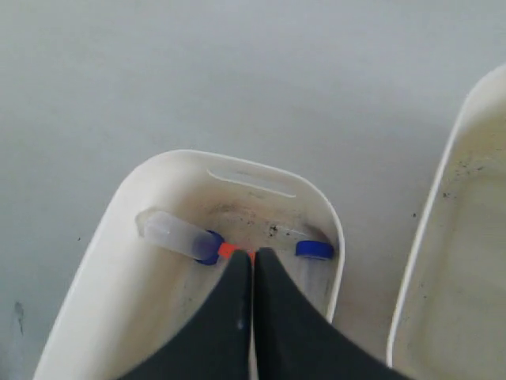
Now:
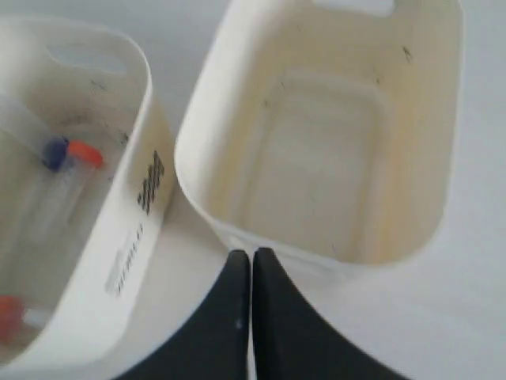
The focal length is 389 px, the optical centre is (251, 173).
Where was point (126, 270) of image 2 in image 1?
out of view
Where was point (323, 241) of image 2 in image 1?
out of view
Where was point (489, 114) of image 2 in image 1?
out of view
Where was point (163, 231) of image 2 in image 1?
hidden
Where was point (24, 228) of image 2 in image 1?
hidden
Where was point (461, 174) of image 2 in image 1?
out of view
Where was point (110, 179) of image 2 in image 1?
hidden
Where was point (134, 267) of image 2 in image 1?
out of view
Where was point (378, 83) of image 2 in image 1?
out of view
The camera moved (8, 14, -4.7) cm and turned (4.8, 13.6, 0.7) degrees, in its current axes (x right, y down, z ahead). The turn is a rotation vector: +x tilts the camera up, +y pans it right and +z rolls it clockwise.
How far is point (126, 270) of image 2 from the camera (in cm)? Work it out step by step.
In image 1: out of view, so can't triangulate
Depth ≈ 32.4 cm
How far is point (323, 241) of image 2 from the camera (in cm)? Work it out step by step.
In image 1: out of view, so can't triangulate
Depth ≈ 37.0 cm
